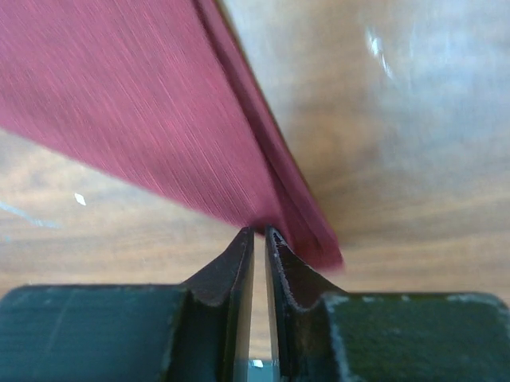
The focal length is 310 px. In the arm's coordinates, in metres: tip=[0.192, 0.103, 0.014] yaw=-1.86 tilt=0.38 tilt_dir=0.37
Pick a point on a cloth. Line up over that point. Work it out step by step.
Cloth: at (139, 87)
Where the gripper would land: (260, 228)
Gap right in the image ≈ -0.050 m
Gap up in the image ≈ 0.064 m
Image right, in the arm's axes = (cos(yaw), sin(yaw)) = (cos(-1.86), sin(-1.86)) = (-0.285, -0.958)
Image up, in the arm's axes = (-sin(yaw), cos(yaw)) = (0.958, -0.285)
Move = gap right × image right + gap up × image up = -0.050 × (-0.285, -0.958) + 0.064 × (0.958, -0.285) = (0.076, 0.030) m
New position = tip + move = (0.192, 0.103) + (0.076, 0.030) = (0.268, 0.133) m
Length of the move = √(0.076² + 0.030²) = 0.082 m
Already lined up (within 0.02 m)? 0.082 ≥ 0.02, so no
